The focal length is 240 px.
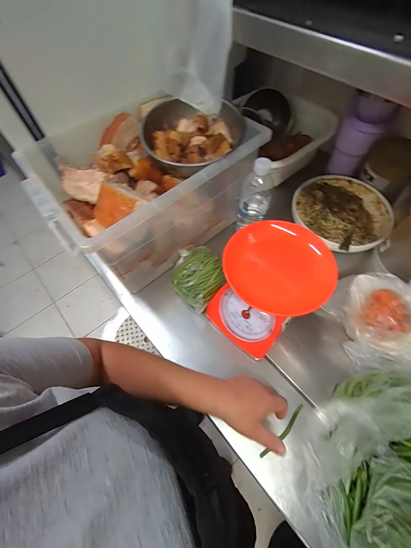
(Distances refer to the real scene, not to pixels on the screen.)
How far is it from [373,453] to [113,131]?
2.319 ft

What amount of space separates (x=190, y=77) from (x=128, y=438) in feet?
1.662

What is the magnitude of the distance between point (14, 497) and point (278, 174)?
0.645 metres

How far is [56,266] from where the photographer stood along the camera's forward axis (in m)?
1.562

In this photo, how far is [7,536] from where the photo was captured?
133mm

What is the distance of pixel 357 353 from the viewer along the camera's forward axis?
42.8cm

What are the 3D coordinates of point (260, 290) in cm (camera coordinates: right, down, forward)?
(8.1, 2.4, 35.5)

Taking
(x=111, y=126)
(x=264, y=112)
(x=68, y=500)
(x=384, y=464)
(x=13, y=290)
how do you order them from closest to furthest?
(x=68, y=500) < (x=384, y=464) < (x=111, y=126) < (x=264, y=112) < (x=13, y=290)

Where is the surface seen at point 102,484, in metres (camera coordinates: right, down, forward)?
(-0.072, 0.148, 0.171)

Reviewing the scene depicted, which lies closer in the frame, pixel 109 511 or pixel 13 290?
pixel 109 511

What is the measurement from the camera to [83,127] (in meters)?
0.540

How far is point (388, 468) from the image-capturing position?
0.303 metres

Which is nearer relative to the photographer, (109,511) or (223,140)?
(109,511)

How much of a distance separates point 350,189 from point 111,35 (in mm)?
598

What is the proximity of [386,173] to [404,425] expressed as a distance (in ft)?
1.974

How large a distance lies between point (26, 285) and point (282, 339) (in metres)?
1.560

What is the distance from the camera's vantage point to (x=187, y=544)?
0.179 metres

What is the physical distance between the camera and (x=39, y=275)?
1.542 meters

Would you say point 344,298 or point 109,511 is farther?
point 344,298

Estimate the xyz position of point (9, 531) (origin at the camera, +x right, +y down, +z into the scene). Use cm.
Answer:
(-10.8, 14.2, 13.4)

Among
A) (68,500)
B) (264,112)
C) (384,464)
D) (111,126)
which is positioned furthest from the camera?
(264,112)

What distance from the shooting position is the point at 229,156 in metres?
0.416

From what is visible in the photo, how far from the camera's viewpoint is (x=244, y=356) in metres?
0.457
